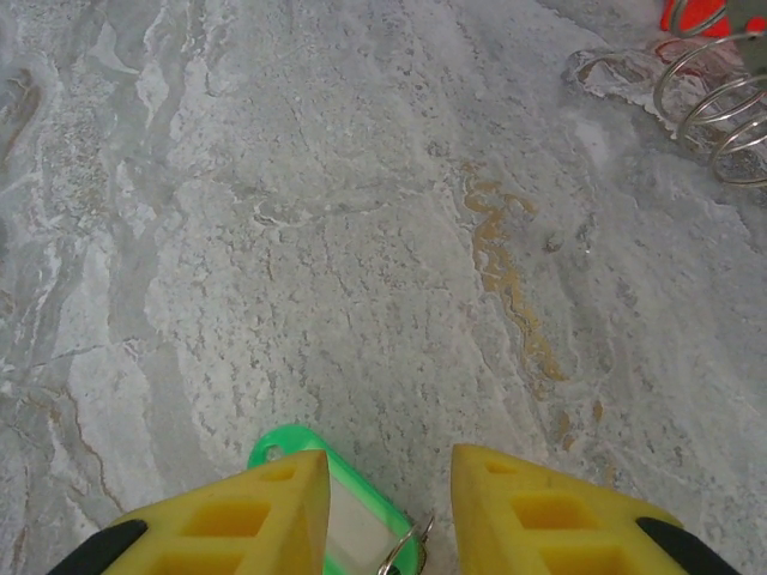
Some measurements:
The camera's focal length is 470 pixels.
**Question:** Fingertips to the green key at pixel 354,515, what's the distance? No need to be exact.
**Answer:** about 3 cm

